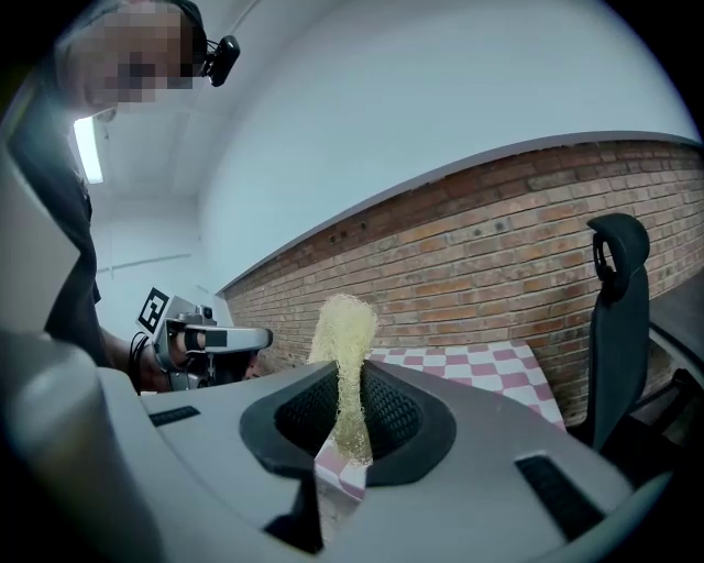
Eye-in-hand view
Q: Which is farther from the spot the photo was taken from, the surface at (472, 192) or the surface at (212, 299)? Tell me briefly.
A: The surface at (212, 299).
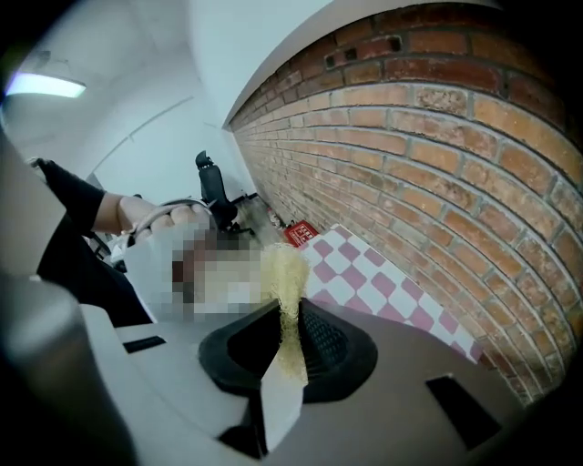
Q: Which is farther from the spot the photo was taken from, the surface at (355, 174) or the surface at (291, 215)? Tell me briefly.
A: The surface at (291, 215).
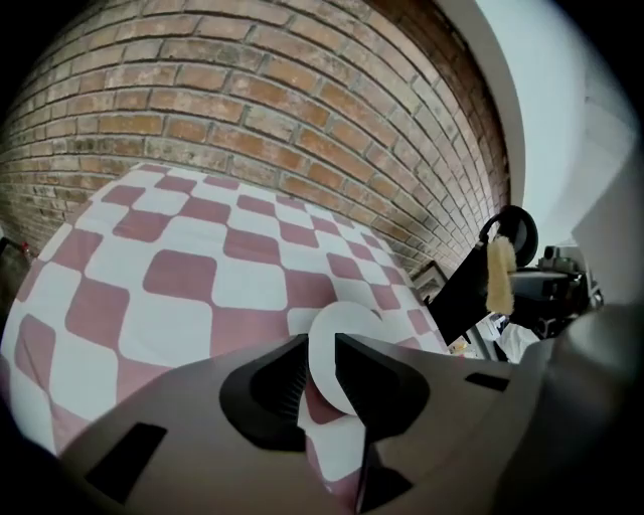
Q: Which is farther from the spot the photo was taken from, the surface at (378, 204) or the surface at (276, 131)? Tell me briefly.
A: The surface at (378, 204).
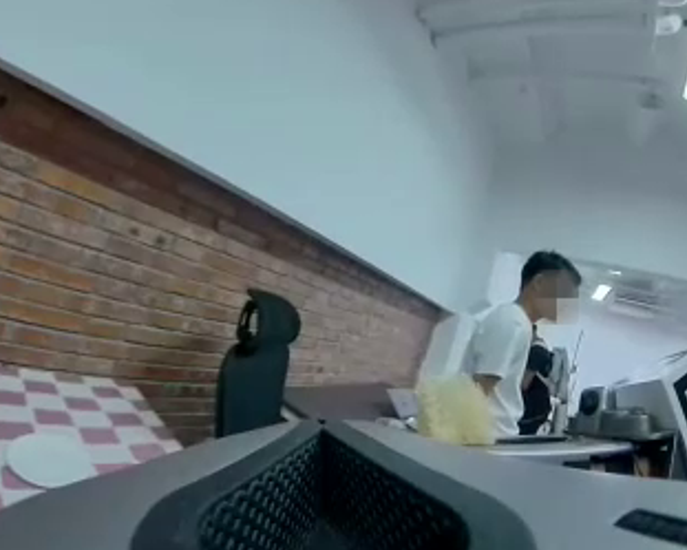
Q: Which is farther from the spot the photo was taken from, the surface at (65, 389) or the surface at (436, 248)? Tell me briefly.
A: The surface at (436, 248).
